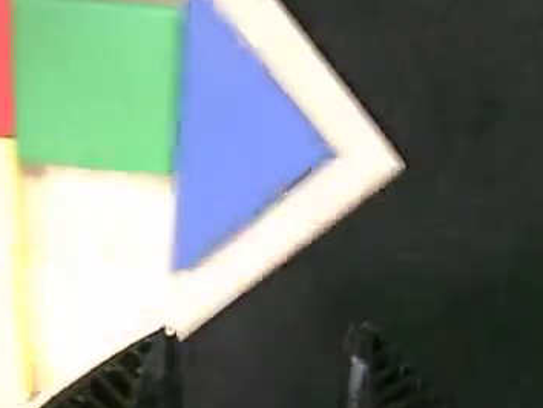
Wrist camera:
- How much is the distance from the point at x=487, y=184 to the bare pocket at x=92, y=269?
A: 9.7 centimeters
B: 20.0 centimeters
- A: 9.7 centimeters
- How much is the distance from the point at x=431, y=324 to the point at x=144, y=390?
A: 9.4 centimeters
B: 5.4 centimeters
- A: 9.4 centimeters
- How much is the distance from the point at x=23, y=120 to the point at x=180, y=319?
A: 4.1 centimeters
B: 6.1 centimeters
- B: 6.1 centimeters
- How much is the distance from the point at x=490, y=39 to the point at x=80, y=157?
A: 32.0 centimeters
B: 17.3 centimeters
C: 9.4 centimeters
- C: 9.4 centimeters
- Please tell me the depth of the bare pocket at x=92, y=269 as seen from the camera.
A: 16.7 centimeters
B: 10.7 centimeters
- A: 16.7 centimeters
